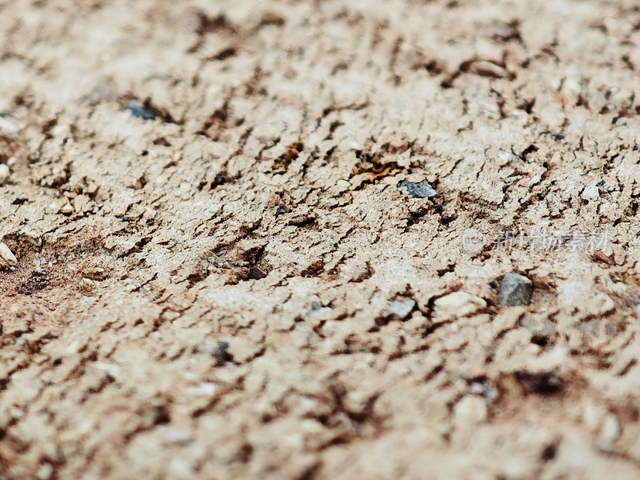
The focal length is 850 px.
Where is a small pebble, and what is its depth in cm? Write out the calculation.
Location: (457, 306)
Edge pixels: (434, 310), (486, 302)
Apparent size = sqrt((486 - 434)**2 + (310 - 302)**2) = 53 px
Actual size ~ 1.2 cm
Distance from the camera = focal length * actual size / apparent size = 850 * 1.2 / 53 = 19.2 cm
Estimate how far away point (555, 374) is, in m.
0.181
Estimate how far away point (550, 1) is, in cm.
26.8
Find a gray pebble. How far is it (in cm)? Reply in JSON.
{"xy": [418, 190], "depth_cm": 22.0}
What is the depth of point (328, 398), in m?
0.179
